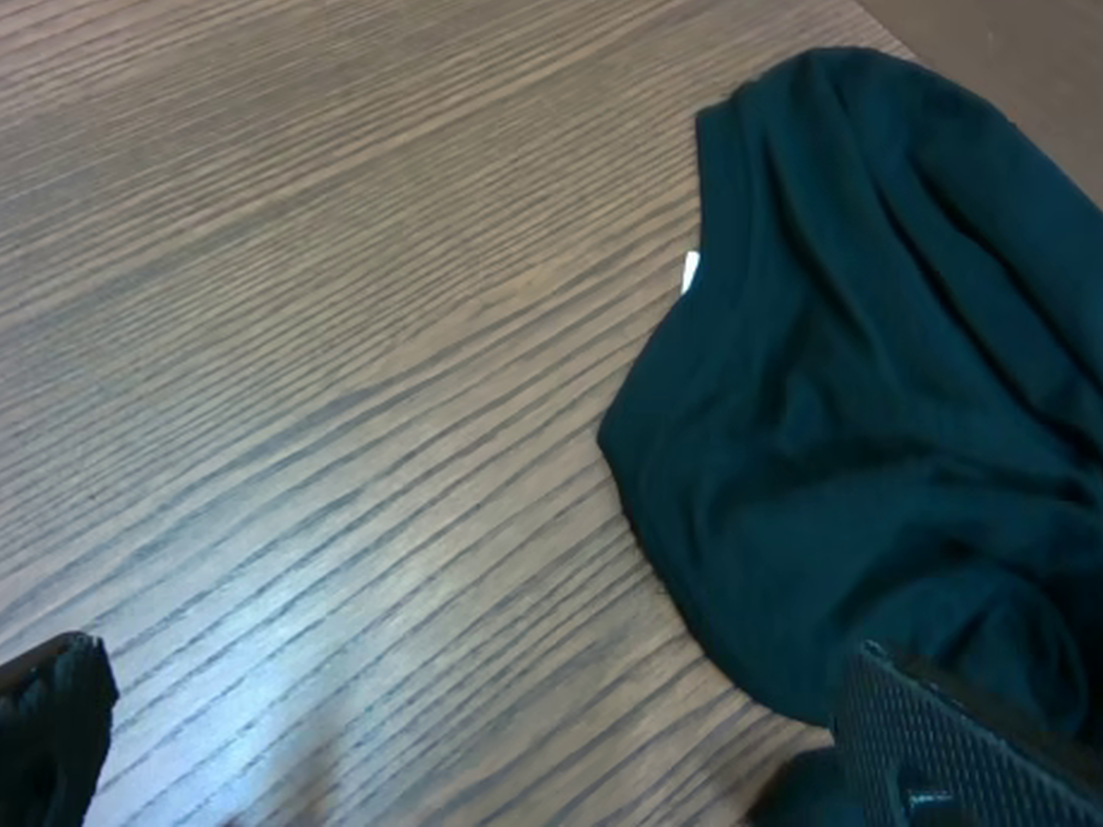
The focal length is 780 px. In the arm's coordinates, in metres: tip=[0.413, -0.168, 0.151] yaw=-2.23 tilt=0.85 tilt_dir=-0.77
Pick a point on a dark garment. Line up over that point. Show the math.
Dark garment: at (924, 427)
Where the gripper would land: (408, 708)
Offset right in the picture: about 0.177 m
Offset up in the picture: about 0.094 m
Picture right, in the arm's axes = (cos(yaw), sin(yaw)) = (cos(-2.23), sin(-2.23)) = (-0.612, -0.790)
Picture up, in the arm's axes = (-sin(yaw), cos(yaw)) = (0.790, -0.612)
Move = offset right * picture right + offset up * picture up = 0.177 * (-0.612, -0.790) + 0.094 * (0.790, -0.612) = (-0.034, -0.197) m
New position = tip + move = (0.413, -0.168) + (-0.034, -0.197) = (0.379, -0.365) m
Length of the move = sqrt((-0.034)^2 + (-0.197)^2) = 0.200 m
Lined up already (within 0.02 m)? 0.200 >= 0.02, so no
